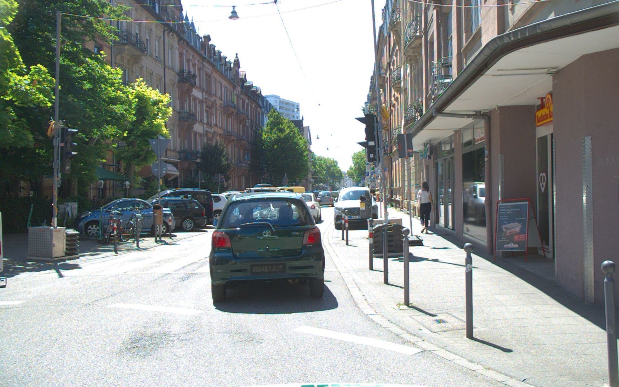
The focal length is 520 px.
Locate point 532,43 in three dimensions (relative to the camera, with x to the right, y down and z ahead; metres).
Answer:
(2.55, -1.64, 6.11)

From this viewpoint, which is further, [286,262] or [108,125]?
[108,125]

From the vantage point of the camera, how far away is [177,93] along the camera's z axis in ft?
171

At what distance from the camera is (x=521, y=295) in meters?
7.02

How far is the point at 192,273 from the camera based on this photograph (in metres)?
10.4

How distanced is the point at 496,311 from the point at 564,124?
252 cm

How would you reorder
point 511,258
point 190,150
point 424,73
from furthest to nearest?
point 190,150
point 424,73
point 511,258

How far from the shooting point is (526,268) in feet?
28.7

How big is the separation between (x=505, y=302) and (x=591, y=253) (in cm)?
124

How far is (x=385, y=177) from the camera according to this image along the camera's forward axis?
135 feet

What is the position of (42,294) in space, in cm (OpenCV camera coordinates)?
(-444, 163, 850)

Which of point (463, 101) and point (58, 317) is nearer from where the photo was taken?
point (58, 317)

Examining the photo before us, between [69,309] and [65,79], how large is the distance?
17846 millimetres

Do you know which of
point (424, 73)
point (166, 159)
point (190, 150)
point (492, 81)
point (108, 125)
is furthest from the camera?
point (190, 150)

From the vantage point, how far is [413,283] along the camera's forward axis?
323 inches

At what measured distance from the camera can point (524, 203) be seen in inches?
385

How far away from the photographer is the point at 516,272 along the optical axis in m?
8.60

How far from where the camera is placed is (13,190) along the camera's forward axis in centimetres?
2214

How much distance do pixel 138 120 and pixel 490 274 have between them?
88.9ft

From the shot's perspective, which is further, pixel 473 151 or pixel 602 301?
pixel 473 151

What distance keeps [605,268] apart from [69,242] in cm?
1246

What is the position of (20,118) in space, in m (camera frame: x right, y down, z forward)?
(-10.62, -2.45, 18.78)

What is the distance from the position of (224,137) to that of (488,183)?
61.2 meters
